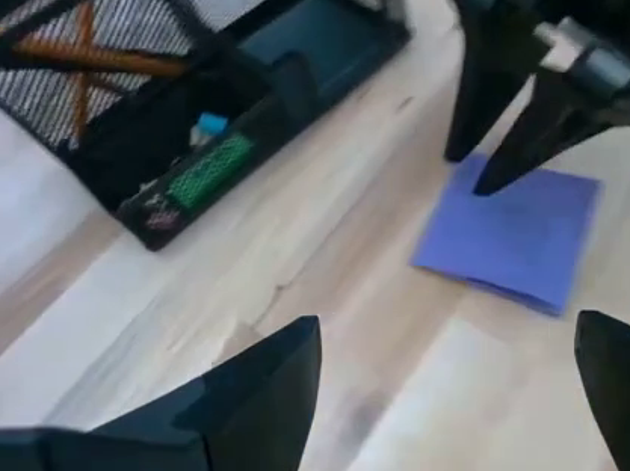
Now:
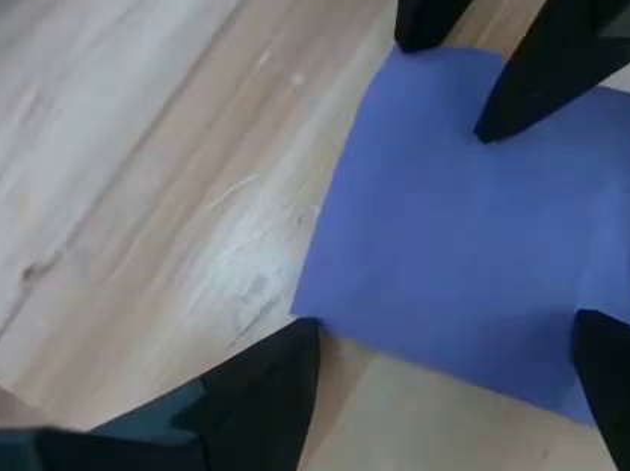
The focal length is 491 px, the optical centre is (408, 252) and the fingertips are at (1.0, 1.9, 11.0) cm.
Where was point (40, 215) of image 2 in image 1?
[287, 259]
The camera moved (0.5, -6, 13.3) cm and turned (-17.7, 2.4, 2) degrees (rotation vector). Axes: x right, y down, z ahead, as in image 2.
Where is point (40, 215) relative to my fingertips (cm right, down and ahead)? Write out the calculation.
Same point in image 1: (287, 259)
Lens distortion: small
Corrected for the turn = (287, 259) rotated by (17.7, -2.4, -2) degrees = (257, 107)
Shift in x = 257 − 40 = 217 px
Pixels from centre = 257 − 408 = -151 px
Depth = (focal length × move right − pixels from centre × move ahead) / shift = (491 × 0.5 − (-151) × 13.3) / 217 = (245.5 − (-2008.3)) / 217 = 2253.8 / 217 = 10.4 cm
Right of the camera = (x − centre x) × depth / focal length = (40 − 408) × 10.4 / 491 = -7.8 cm
Down from the camera = (y − centre y) × depth / focal length = (215 − 252) × 10.4 / 491 = -0.8 cm
Offset = (right, down, depth) − fingertips = (-7.8, -0.8, 10.4) − (1.0, 1.9, 11.0) = (-8.8, -2.7, -0.6) cm
Would the fingertips close on that exact spot? no
